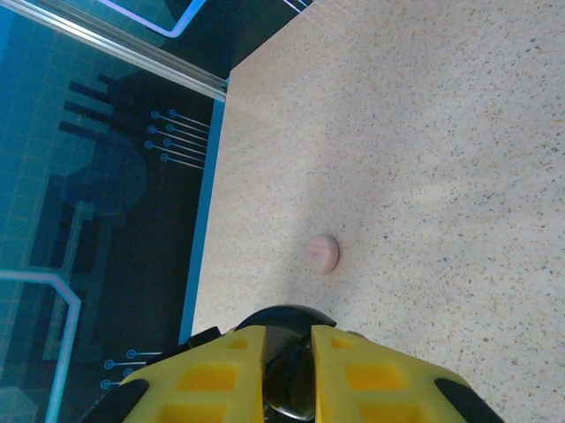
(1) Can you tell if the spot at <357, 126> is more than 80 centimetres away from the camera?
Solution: nope
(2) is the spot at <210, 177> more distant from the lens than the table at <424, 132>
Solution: yep
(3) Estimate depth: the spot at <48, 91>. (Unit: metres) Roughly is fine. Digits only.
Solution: 0.67
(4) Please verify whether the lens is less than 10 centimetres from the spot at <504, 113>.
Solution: nope
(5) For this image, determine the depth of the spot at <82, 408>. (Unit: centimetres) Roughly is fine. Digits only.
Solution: 65
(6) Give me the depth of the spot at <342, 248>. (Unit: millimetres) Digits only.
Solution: 427
